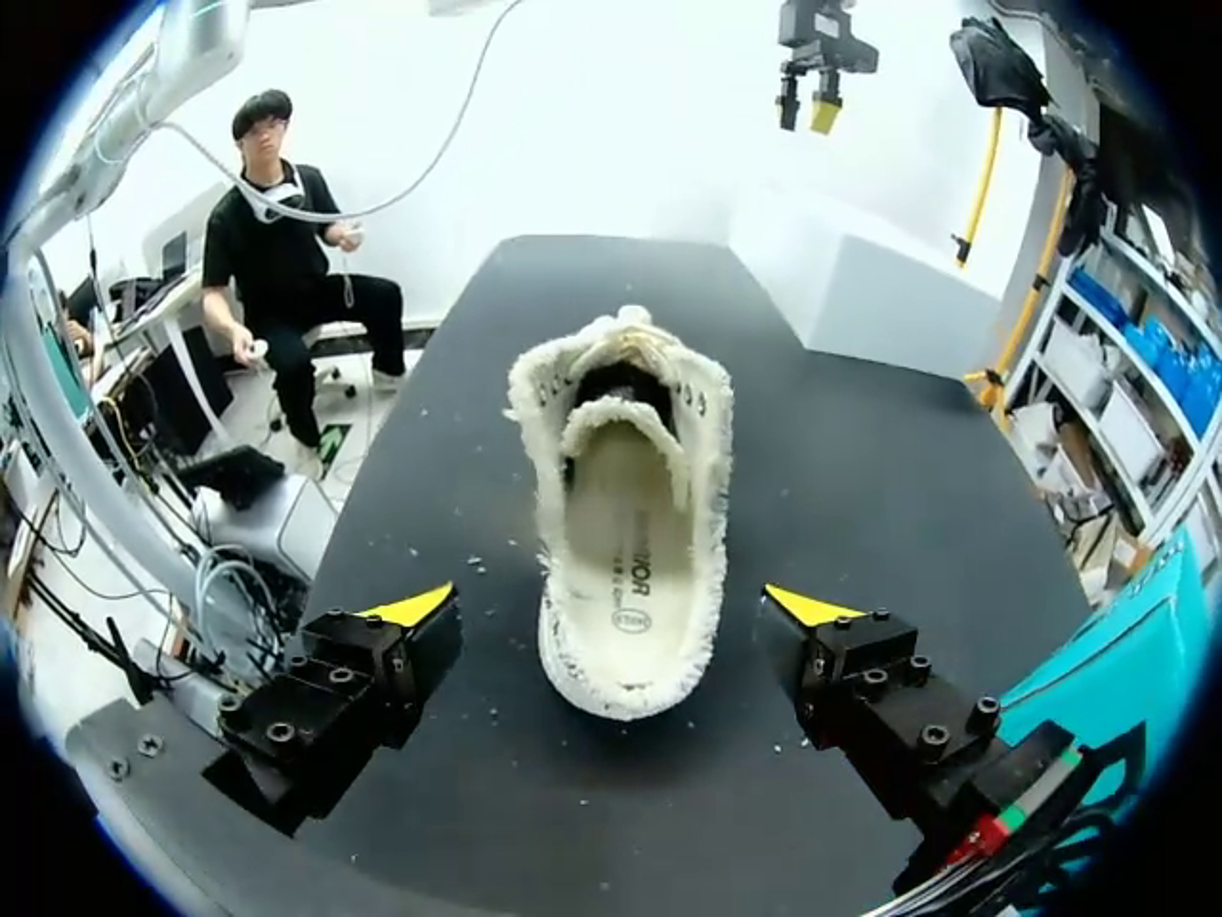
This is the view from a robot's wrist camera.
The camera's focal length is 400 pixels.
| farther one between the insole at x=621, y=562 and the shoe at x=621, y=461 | The shoe. |
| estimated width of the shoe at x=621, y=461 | 3.0 in. |
